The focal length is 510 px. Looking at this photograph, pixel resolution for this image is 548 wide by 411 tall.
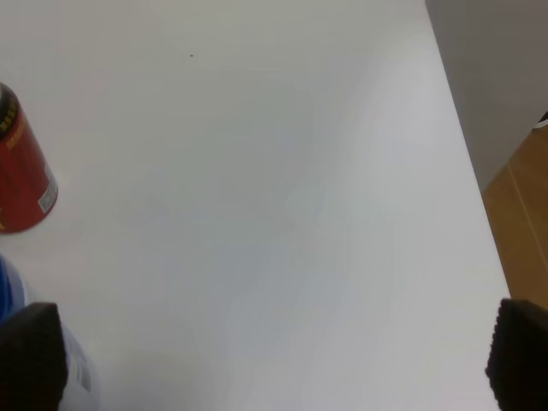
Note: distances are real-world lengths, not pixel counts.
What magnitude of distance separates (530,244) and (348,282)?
3.980 feet

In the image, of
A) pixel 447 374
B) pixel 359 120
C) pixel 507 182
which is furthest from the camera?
pixel 507 182

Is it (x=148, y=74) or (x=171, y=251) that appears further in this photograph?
(x=148, y=74)

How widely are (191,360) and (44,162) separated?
17.7 cm

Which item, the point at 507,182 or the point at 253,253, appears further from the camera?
the point at 507,182

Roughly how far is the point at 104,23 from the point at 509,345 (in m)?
0.51

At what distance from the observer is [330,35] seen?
538 mm

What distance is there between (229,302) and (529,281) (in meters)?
1.21

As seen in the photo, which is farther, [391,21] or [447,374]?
[391,21]

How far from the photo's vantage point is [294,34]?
53.4 centimetres

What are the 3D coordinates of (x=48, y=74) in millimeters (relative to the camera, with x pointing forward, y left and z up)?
(481, 207, 125)

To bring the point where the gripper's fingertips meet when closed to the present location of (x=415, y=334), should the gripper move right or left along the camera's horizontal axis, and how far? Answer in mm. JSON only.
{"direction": "right", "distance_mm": 95}

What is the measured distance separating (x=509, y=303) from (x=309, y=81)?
1.349ft

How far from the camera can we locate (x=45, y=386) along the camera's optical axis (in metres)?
0.10

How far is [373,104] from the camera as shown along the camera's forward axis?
1.596ft

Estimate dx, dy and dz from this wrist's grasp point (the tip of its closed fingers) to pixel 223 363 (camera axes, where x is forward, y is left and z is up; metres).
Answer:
(0.223, 0.037, -0.072)

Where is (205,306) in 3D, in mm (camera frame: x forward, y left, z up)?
(365, 47, -69)

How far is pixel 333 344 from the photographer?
0.35m

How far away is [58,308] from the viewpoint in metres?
0.11

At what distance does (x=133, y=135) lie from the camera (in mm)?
448

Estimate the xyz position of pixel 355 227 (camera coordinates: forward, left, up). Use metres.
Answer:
(0.409, -0.066, -0.015)

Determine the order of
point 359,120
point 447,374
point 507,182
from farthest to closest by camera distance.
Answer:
point 507,182
point 359,120
point 447,374

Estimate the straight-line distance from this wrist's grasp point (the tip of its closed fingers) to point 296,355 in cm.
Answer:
23.9

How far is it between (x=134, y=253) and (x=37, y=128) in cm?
15.4

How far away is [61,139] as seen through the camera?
44.0 centimetres

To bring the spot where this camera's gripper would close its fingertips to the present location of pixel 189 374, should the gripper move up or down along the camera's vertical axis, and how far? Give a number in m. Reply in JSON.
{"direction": "down", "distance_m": 0.077}

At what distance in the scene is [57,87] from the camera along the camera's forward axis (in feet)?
1.55
